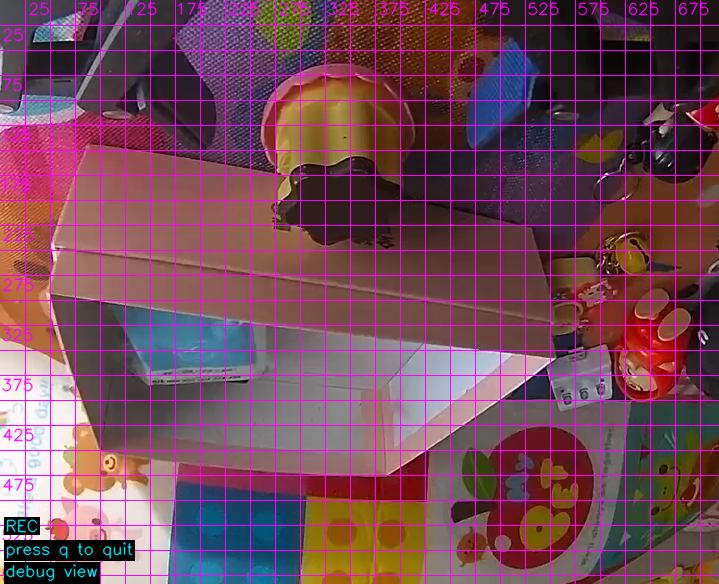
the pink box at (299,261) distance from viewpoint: 7.5 inches
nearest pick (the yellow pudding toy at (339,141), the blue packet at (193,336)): the yellow pudding toy
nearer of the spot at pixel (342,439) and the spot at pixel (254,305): the spot at pixel (254,305)
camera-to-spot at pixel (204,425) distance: 13.2 inches
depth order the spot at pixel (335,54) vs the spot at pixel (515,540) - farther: the spot at pixel (515,540)
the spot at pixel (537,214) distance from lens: 9.5 inches
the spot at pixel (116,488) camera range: 14.2 inches
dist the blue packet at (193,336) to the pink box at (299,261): 2.8 inches
